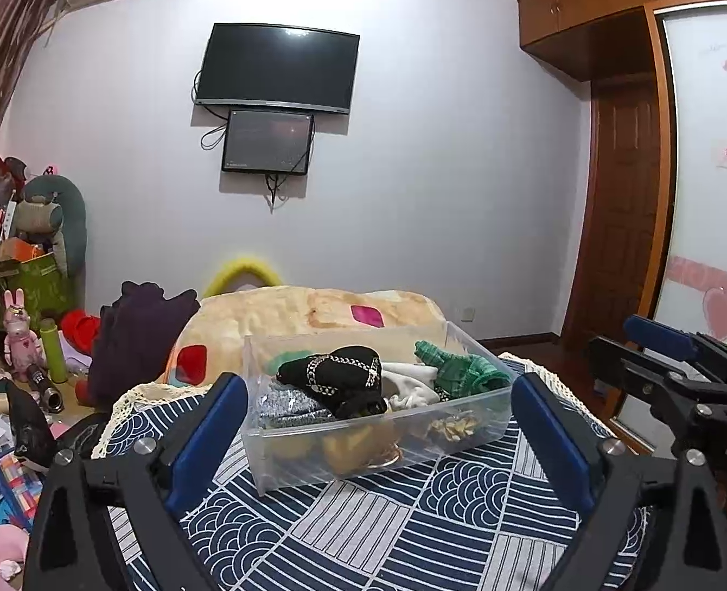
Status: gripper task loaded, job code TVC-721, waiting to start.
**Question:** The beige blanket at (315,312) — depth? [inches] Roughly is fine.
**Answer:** About 32 inches.

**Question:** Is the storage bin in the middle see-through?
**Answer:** Yes, it is

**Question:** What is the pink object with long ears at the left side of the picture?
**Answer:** A toy rabbit

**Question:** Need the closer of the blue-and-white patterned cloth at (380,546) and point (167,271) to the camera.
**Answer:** The blue-and-white patterned cloth at (380,546) is closer.

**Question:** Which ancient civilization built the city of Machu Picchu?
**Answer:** The Inca civilization built Machu Picchu.

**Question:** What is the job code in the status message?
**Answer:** TVC-721

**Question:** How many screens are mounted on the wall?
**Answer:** Two

